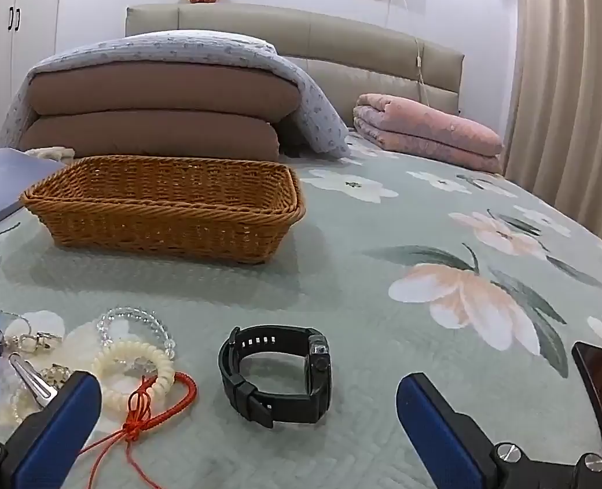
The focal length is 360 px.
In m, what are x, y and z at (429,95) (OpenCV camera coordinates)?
(0.775, -0.872, 1.879)

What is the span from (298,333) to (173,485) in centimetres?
11.8

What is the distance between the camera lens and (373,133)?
149.5cm

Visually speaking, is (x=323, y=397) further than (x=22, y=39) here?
No

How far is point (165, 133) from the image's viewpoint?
0.717 meters

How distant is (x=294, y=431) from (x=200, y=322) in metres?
0.116

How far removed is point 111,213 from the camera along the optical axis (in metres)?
0.291

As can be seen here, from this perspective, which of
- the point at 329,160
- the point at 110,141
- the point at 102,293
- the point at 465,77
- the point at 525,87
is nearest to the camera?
the point at 102,293

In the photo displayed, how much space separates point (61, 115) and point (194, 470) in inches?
32.79

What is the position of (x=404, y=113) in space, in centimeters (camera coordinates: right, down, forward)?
(42.6, -52.8, 133.3)

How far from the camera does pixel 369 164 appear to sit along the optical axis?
3.229 ft

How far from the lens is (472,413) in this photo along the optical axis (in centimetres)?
21.1

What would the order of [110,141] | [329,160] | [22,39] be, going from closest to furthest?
[110,141]
[329,160]
[22,39]

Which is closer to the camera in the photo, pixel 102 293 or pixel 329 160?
pixel 102 293

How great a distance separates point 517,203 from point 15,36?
229.4 cm

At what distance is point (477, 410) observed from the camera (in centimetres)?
21.4

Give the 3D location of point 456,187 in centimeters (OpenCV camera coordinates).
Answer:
(44.8, -16.6, 94.5)

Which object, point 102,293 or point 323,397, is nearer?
point 323,397

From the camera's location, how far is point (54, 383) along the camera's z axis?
0.168m

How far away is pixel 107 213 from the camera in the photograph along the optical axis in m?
0.281

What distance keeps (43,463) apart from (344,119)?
6.351 feet

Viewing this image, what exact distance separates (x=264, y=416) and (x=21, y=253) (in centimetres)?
31.6

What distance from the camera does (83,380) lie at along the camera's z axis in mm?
85
